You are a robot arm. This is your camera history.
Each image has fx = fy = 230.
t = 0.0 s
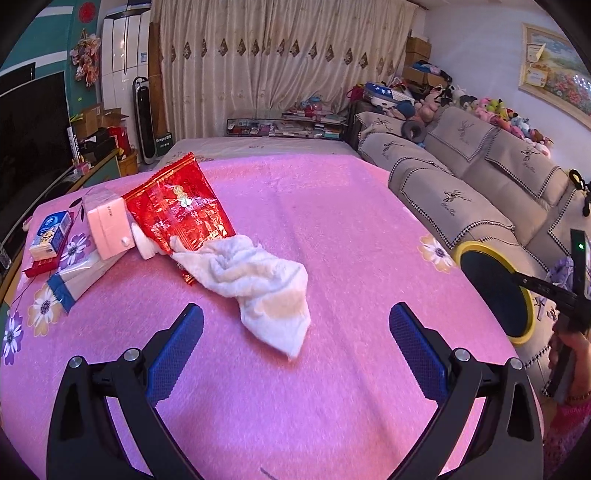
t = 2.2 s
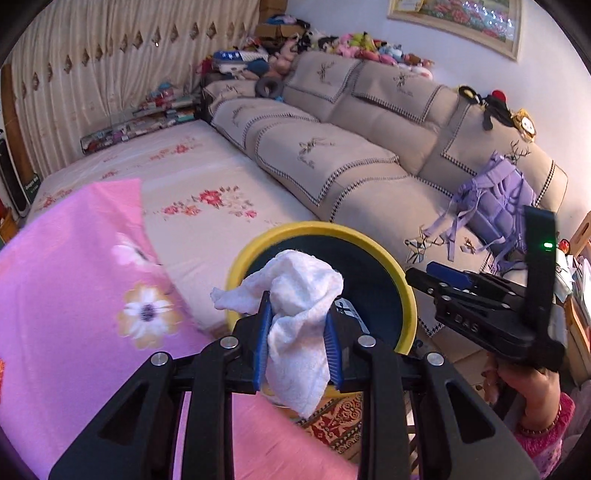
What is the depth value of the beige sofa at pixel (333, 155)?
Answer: 0.951 metres.
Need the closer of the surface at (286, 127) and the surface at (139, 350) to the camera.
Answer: The surface at (139, 350).
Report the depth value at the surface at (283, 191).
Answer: 1.200 metres.
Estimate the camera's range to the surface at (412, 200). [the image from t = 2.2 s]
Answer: 0.819 metres.
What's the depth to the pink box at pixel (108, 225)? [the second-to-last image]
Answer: 0.151 metres.
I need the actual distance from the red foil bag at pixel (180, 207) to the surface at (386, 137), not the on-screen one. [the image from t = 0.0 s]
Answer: 1.868 metres.
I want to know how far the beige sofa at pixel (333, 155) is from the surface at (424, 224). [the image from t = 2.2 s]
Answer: 0.489 metres.
